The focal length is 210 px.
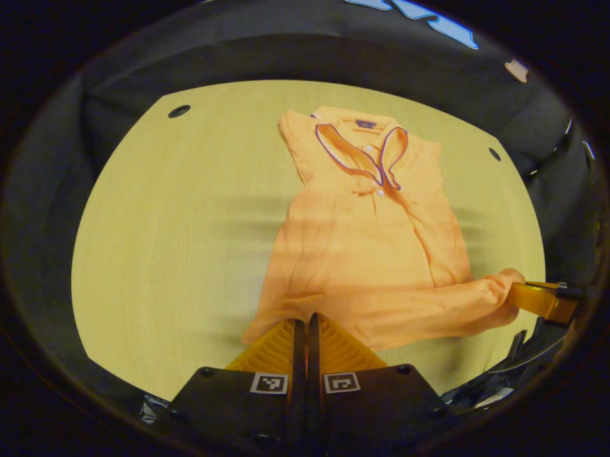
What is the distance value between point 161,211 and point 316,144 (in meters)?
0.293

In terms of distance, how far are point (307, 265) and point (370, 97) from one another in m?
0.524

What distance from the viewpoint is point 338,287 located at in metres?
0.210

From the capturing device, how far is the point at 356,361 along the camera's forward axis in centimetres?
8.0

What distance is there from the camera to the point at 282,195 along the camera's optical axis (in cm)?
29.0

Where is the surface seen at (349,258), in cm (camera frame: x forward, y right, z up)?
(22.8, 5.1, -3.9)

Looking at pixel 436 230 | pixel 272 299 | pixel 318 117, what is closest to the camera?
pixel 272 299

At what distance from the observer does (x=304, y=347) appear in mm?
96

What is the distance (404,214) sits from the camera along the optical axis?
0.911 ft

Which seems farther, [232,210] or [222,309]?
[232,210]

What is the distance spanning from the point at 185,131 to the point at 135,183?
17.3 cm

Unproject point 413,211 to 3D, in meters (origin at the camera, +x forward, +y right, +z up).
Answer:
(0.277, 0.165, 0.030)

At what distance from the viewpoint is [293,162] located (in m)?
0.319

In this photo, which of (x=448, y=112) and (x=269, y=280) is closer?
(x=269, y=280)

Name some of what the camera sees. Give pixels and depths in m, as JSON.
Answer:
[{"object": "dark-trimmed collar", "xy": [361, 153], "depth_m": 0.303}, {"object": "shirt", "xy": [372, 235], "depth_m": 0.246}, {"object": "bench", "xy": [166, 242], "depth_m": 0.251}]

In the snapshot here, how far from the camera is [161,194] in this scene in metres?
0.288

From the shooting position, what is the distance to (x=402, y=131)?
12.75 inches

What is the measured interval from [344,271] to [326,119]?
0.331 meters
